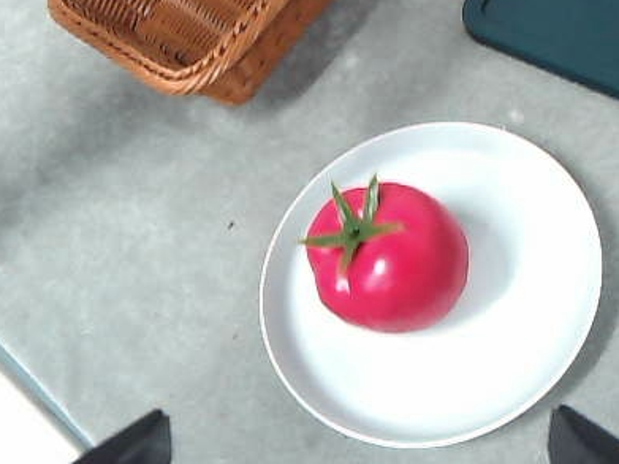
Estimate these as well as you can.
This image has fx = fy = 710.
The tomato near [387, 249]: still ahead of the fingertips after they advance 16 centimeters in the direction they face? True or false?
=> True
For alignment with the tomato near [387, 249], would you move the gripper left or right?
=> Right
sideways move needed to align with the plate near [444, 384], in cm? A rough figure will do.
=> Right: 4 centimeters
Looking at this photo, what's the depth of the plate near [444, 384], in cm? A rough figure will do.
=> Approx. 36 centimeters
